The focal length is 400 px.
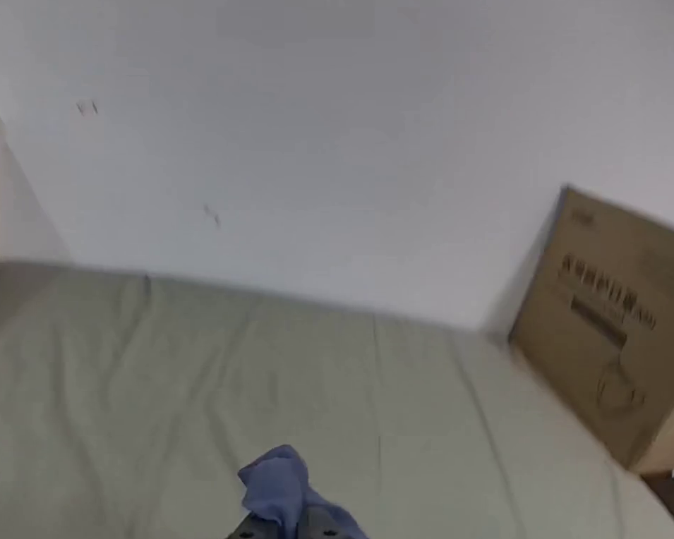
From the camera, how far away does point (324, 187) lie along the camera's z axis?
97.5cm

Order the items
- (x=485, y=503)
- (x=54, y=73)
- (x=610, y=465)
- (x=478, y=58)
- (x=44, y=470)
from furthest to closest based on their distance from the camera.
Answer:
1. (x=478, y=58)
2. (x=54, y=73)
3. (x=610, y=465)
4. (x=485, y=503)
5. (x=44, y=470)

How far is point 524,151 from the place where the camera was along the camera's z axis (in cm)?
103.7

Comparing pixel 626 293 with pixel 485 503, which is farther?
pixel 626 293

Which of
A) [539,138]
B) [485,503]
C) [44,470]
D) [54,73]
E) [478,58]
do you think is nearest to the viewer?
[44,470]

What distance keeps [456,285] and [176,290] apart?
758mm

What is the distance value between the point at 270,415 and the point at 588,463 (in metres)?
0.645

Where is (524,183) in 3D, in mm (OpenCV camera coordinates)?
(533, -259, 1070)

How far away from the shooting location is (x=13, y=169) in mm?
777

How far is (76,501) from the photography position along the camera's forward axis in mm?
311

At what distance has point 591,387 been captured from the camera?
0.849 m

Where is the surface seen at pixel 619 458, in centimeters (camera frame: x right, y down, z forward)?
(65.3, 38.0, 69.5)

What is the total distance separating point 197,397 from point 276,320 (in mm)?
337

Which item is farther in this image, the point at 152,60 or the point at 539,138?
the point at 539,138

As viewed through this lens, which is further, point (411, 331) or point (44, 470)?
point (411, 331)

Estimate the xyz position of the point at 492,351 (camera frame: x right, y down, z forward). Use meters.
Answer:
(0.442, 0.215, 1.066)

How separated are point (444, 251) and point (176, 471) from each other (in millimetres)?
891

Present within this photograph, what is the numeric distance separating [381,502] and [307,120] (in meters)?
0.807

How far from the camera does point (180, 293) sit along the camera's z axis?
0.873m

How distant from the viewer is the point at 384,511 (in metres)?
0.432

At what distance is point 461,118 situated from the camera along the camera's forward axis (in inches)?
38.60

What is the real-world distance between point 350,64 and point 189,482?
0.908 metres

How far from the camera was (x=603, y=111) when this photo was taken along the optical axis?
103.1 centimetres
